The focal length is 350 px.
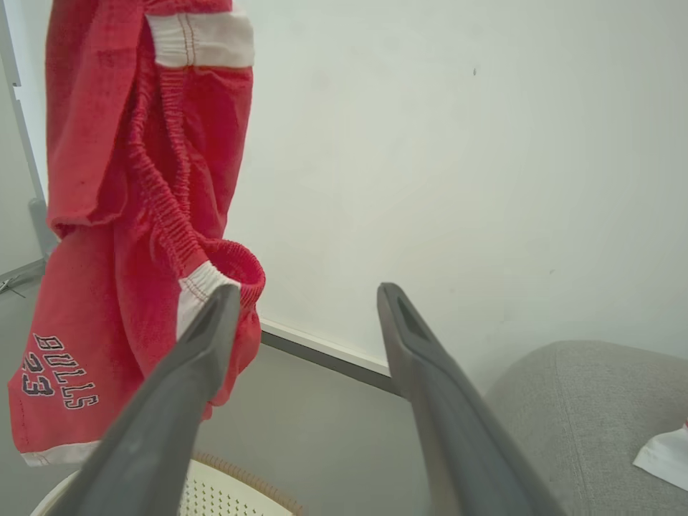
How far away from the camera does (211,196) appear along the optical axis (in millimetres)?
201

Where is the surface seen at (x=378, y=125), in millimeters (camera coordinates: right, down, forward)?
(52, -199, 544)

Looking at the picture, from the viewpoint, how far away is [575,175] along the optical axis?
18.86 inches

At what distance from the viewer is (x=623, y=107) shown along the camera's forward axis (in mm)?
437

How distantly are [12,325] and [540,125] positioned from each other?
1125mm

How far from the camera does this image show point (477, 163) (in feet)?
1.692

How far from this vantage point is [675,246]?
18.30 inches

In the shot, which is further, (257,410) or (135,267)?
(257,410)

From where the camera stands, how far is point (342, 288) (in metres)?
0.668

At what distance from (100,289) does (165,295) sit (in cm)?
4.1

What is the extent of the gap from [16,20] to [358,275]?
2.965 ft

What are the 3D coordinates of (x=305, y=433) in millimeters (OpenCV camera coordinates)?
(-70, 323, 615)

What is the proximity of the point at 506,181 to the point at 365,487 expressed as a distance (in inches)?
20.51

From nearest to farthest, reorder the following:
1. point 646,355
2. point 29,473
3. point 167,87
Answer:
point 167,87
point 646,355
point 29,473

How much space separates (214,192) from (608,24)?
1.598 feet

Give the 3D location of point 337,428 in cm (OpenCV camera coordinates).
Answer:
(-1.0, 32.1, 63.3)

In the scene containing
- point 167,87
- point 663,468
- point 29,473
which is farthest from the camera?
point 29,473

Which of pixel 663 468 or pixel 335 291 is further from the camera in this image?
pixel 335 291

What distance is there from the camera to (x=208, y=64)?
7.30 inches

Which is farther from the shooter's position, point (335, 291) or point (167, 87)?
point (335, 291)

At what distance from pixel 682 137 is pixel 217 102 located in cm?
52.5

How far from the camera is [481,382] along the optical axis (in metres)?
0.629

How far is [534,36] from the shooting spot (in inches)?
17.46
